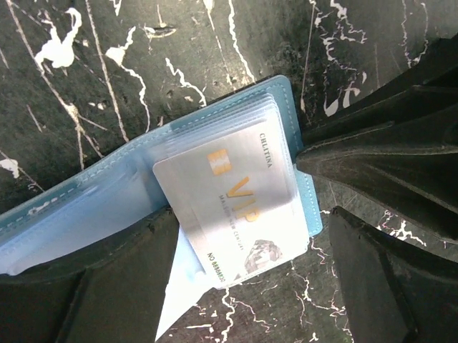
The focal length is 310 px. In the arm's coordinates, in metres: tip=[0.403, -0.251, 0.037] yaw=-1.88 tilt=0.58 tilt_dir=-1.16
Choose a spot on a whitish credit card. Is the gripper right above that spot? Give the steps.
Whitish credit card: pixel (226, 180)
Going straight down, the gripper lands at: (249, 207)
Error right in the image ≈ -0.011 m
Error up in the image ≈ 0.018 m
Image right, in the arm's axes = (cos(yaw), sin(yaw)) = (cos(-1.88), sin(-1.88)) = (-0.304, -0.953)
Image up, in the arm's axes = (-sin(yaw), cos(yaw)) = (0.953, -0.304)
Move = error right × image right + error up × image up = -0.011 × (-0.304, -0.953) + 0.018 × (0.953, -0.304) = (0.020, 0.005) m
Goal = tip + move = (0.403, -0.251) + (0.020, 0.005) = (0.423, -0.246) m
Length of the move = √(0.020² + 0.005²) = 0.021 m
Lined up (within 0.02 m)? 0.021 ≥ 0.02, so no
